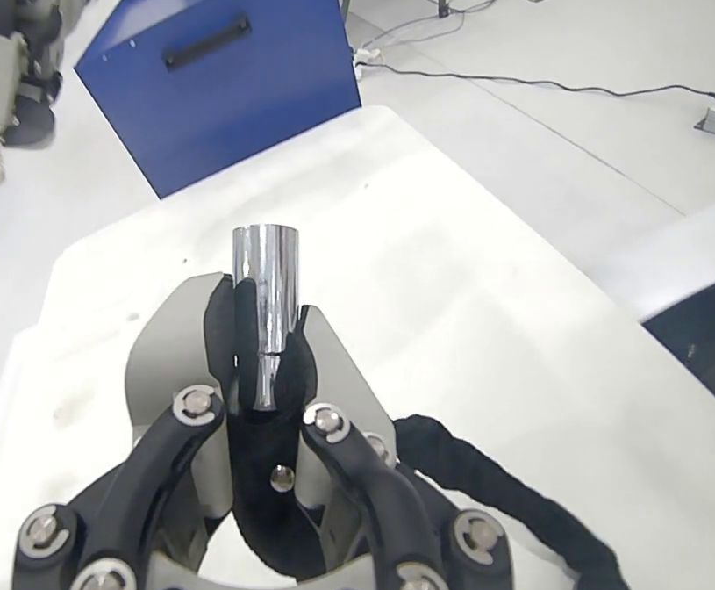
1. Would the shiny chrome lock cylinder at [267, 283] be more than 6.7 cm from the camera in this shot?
yes
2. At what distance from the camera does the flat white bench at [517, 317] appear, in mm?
376 mm
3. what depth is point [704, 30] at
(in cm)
177.4 cm
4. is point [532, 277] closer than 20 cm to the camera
no
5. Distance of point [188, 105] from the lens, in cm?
64.6 cm
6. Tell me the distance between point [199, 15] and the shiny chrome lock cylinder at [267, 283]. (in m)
0.636 m
